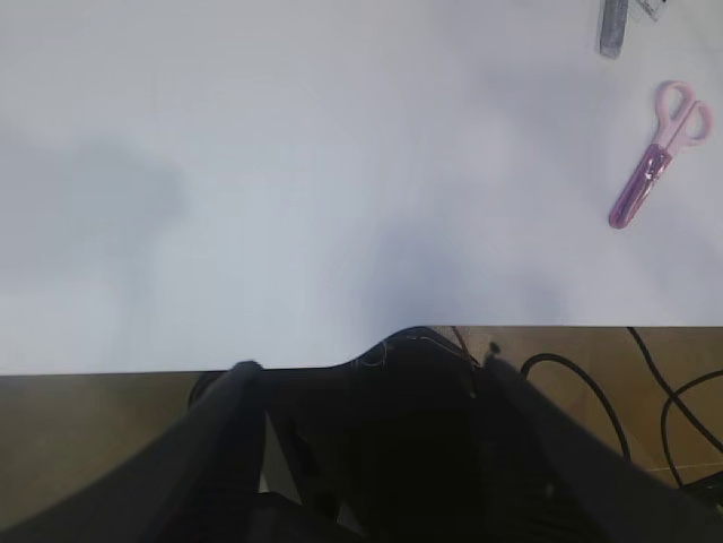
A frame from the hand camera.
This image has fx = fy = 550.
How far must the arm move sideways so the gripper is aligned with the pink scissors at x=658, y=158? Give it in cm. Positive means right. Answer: 21.0
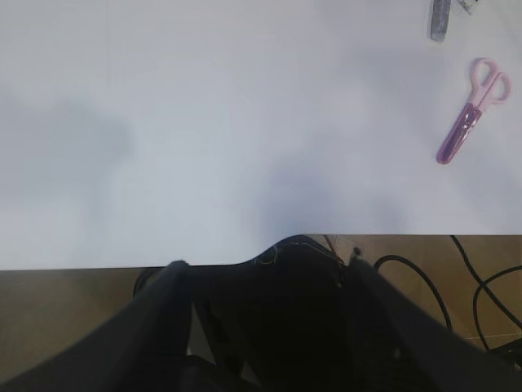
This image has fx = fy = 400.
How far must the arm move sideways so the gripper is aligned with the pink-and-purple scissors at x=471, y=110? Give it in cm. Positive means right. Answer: 20.7
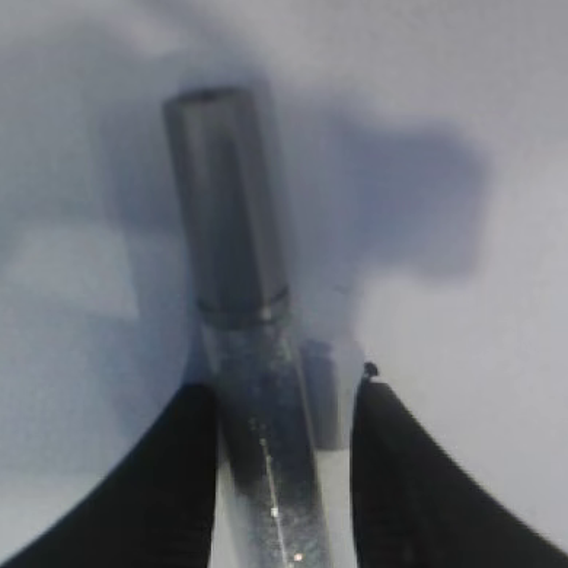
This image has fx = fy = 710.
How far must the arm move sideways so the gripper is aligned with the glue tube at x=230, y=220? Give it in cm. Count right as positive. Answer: -0.8
